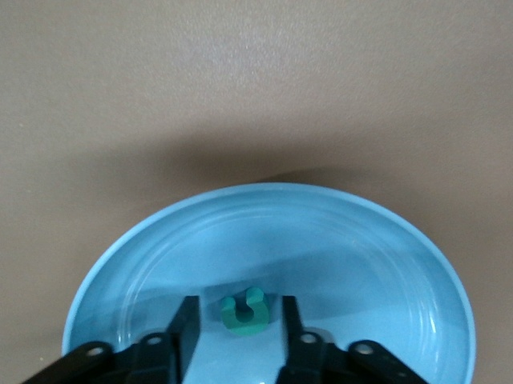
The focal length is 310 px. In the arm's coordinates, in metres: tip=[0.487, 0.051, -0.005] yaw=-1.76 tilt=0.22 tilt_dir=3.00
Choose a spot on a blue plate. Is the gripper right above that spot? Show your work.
Blue plate: pixel (361, 256)
Where the gripper would land: (239, 312)
Error right in the image ≈ 0.062 m
Error up in the image ≈ 0.032 m
Image right, in the arm's axes = (cos(yaw), sin(yaw)) = (cos(-1.76), sin(-1.76)) = (-0.188, -0.982)
Image up, in the arm's axes = (-sin(yaw), cos(yaw)) = (0.982, -0.188)
Move = error right × image right + error up × image up = 0.062 × (-0.188, -0.982) + 0.032 × (0.982, -0.188) = (0.020, -0.067) m
New position = tip + move = (0.487, 0.051) + (0.020, -0.067) = (0.507, -0.016) m
Distance to move = √(0.020² + (-0.067)²) = 0.070 m
Lined up (within 0.02 m)? 0.070 ≥ 0.02, so no
